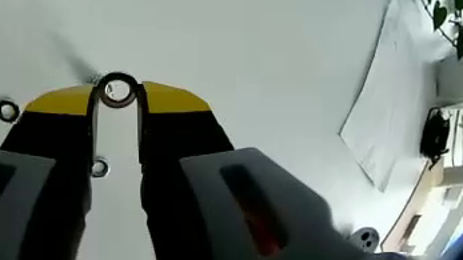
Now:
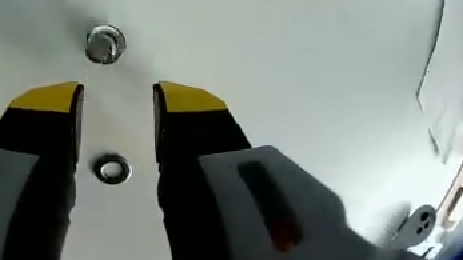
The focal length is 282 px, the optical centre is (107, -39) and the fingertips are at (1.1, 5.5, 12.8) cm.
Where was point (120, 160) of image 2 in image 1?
[103, 160]
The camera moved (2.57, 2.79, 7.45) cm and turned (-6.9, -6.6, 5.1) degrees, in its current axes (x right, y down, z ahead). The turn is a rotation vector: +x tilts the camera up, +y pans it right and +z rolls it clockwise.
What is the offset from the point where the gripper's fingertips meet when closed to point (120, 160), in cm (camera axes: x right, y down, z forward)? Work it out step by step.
Match in image 1: (103, 160)
Lens distortion: too large to triangulate
Depth by eye ≈ 12.2 cm
Right of the camera ≈ 0.7 cm
Down from the camera ≈ 10.5 cm
From the fingertips = (right, down, depth) - fingertips = (0.7, 10.5, 12.2) - (1.1, 5.5, 12.8) = (-0.4, 5.0, -0.6) cm
If I closed now, would that point be between the fingertips? no
